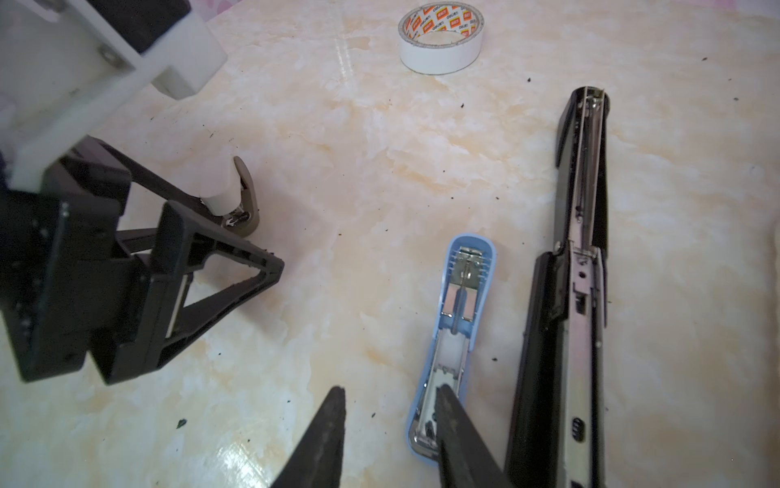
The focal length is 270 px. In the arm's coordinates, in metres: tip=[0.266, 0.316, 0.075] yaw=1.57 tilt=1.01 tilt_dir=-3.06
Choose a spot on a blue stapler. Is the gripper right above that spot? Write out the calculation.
Blue stapler: at (453, 321)
Spot straight below the gripper: (401, 406)
Error right in the picture ≈ 0.032 m
Error up in the picture ≈ 0.038 m
Picture right, in the arm's axes = (cos(yaw), sin(yaw)) = (cos(1.57), sin(1.57)) = (0.001, 1.000)
Picture up, in the arm's axes = (-sin(yaw), cos(yaw)) = (-1.000, 0.001)
Move = error right * picture right + error up * picture up = 0.032 * (0.001, 1.000) + 0.038 * (-1.000, 0.001) = (-0.038, 0.032) m
Goal = tip + move = (0.266, 0.316) + (-0.038, 0.032) = (0.228, 0.348) m
Length of the move = sqrt((-0.038)^2 + 0.032^2) = 0.050 m
Lined up (within 0.02 m)? 0.050 >= 0.02, so no
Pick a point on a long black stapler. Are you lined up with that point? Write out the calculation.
Long black stapler: at (578, 275)
Spot straight below the gripper: (401, 406)
Error right in the picture ≈ 0.100 m
Error up in the picture ≈ 0.057 m
Picture right, in the arm's axes = (cos(yaw), sin(yaw)) = (cos(1.57), sin(1.57)) = (0.001, 1.000)
Picture up, in the arm's axes = (-sin(yaw), cos(yaw)) = (-1.000, 0.001)
Move = error right * picture right + error up * picture up = 0.100 * (0.001, 1.000) + 0.057 * (-1.000, 0.001) = (-0.057, 0.100) m
Goal = tip + move = (0.266, 0.316) + (-0.057, 0.100) = (0.209, 0.416) m
Length of the move = sqrt((-0.057)^2 + 0.100^2) = 0.115 m
Lined up (within 0.02 m)? 0.115 >= 0.02, so no
